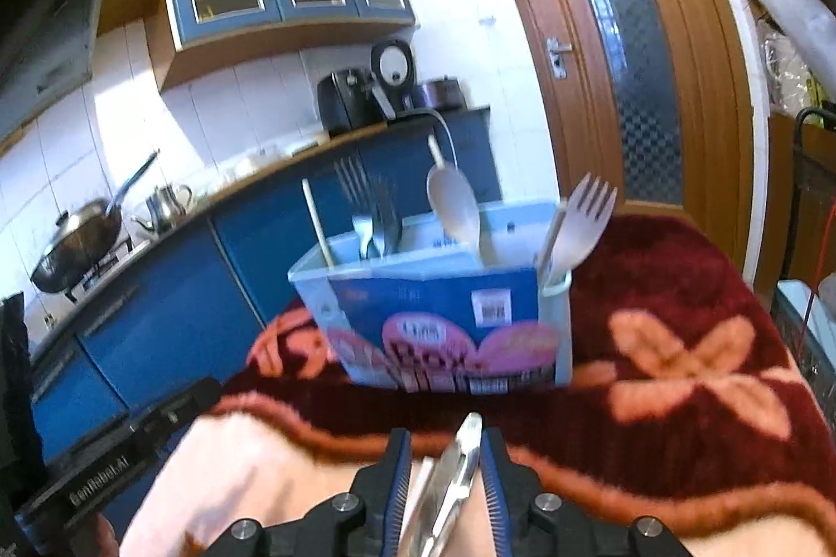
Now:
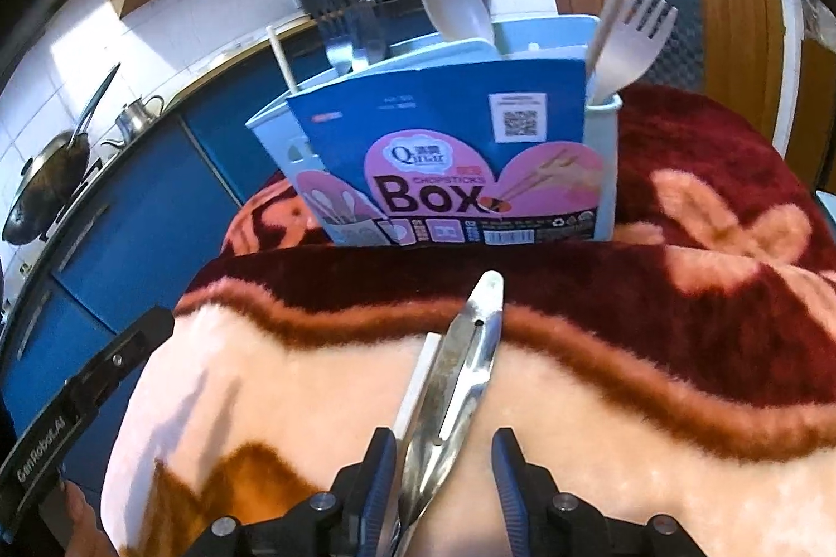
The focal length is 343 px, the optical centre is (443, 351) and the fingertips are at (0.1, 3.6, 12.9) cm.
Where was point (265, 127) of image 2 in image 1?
[305, 285]
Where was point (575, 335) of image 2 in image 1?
[533, 461]
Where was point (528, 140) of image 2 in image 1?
[499, 322]
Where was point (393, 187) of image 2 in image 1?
[403, 349]
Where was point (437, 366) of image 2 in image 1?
[432, 483]
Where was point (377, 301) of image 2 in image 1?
[388, 433]
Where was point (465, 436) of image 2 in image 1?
[451, 532]
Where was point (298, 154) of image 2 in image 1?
[328, 310]
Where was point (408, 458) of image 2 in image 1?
[410, 545]
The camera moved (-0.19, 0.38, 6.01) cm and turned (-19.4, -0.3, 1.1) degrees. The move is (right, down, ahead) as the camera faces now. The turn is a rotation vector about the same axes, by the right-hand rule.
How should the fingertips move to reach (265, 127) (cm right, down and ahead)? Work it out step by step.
Match in image 1: (305, 285)
Lens distortion: too large to triangulate
Depth ≈ 13.6 cm
Right of the camera ≈ -9.5 cm
Down from the camera ≈ -12.0 cm
Offset = (right, down, depth) - fingertips = (-9.5, -12.0, 13.6) - (0.1, 3.6, 12.9) = (-9.6, -15.6, 0.7) cm
Between the fingers? no
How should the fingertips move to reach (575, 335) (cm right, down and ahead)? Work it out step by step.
Match in image 1: (533, 461)
Lens distortion: small
With the camera's turn undone = (533, 461) rotated by (19.4, 0.3, -1.1) degrees = (532, 340)
Parallax in x = 532 - 575 = -43 px
Pixels from centre = 532 - 443 = 89 px
Depth = (focal length × move right - pixels from centre × move ahead) / parallax = (343 × (-0.19) - 89 × 6.01) / (-43) = (-65.17 - 534.89) / (-43) = -600.06 / (-43) = 14.0 cm
Right of the camera ≈ 5.7 cm
Down from the camera ≈ -0.7 cm
Offset = (right, down, depth) - fingertips = (5.7, -0.7, 14.0) - (0.1, 3.6, 12.9) = (5.6, -4.3, 1.1) cm
Between the fingers? no
